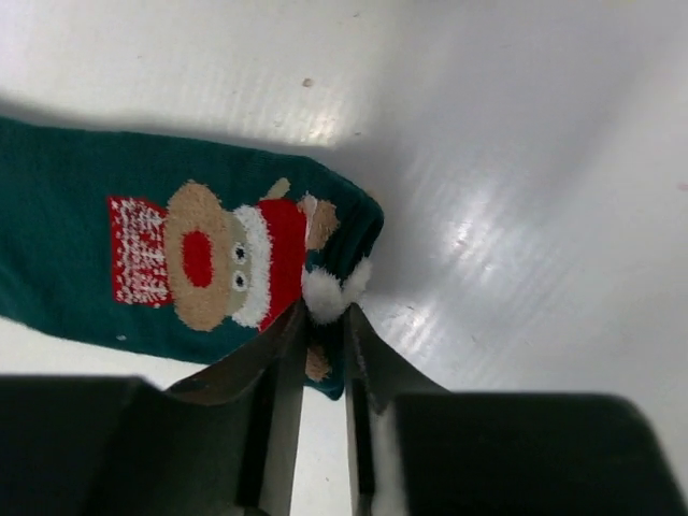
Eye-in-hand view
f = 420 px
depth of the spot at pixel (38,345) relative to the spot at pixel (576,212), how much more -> 5.1 cm.
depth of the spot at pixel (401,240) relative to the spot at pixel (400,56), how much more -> 2.1 cm.
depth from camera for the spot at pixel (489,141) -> 13.4 cm.
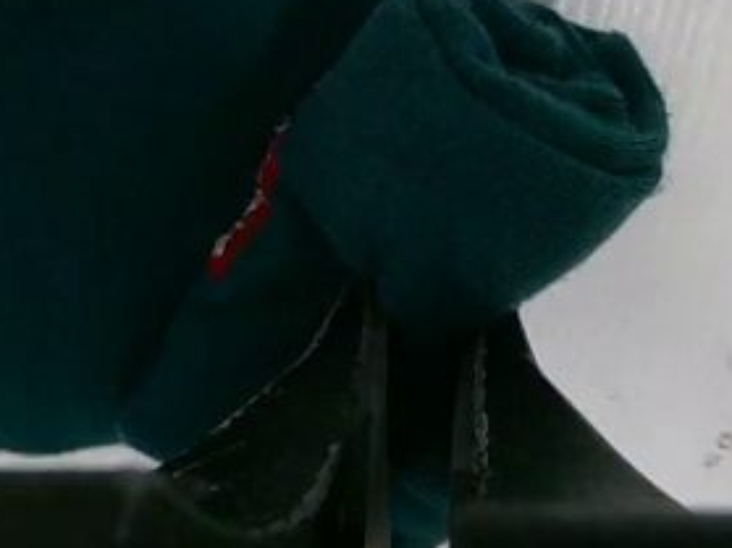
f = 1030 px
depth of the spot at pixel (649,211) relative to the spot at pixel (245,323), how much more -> 3.5 cm.
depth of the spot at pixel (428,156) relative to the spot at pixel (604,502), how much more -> 4.4 cm.
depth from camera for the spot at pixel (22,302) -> 14.0 cm.
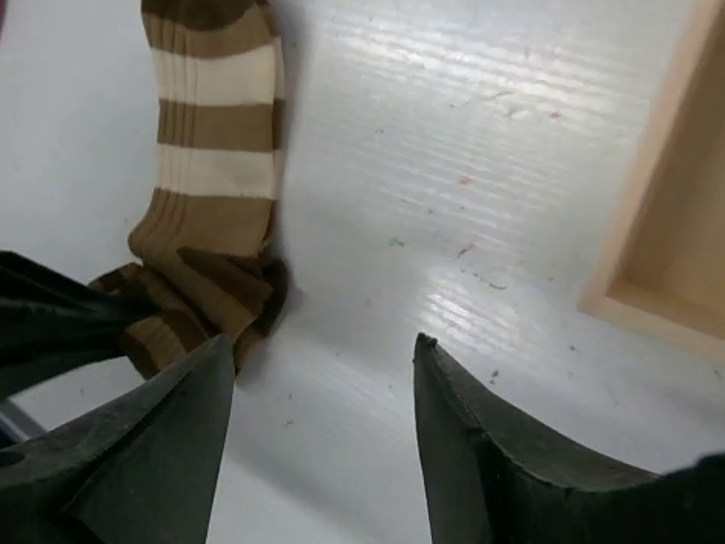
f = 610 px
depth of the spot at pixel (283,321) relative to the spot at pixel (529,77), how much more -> 6.6 cm.
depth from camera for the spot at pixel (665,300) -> 19.5 cm.
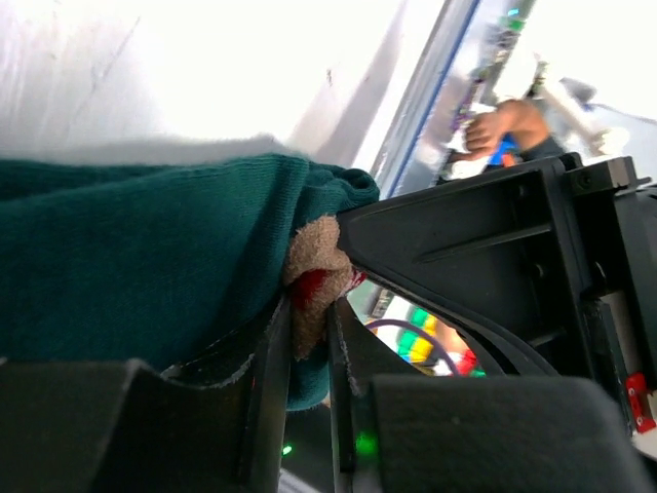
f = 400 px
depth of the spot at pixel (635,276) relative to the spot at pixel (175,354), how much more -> 5.0 cm.
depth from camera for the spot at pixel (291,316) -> 13.2 cm.
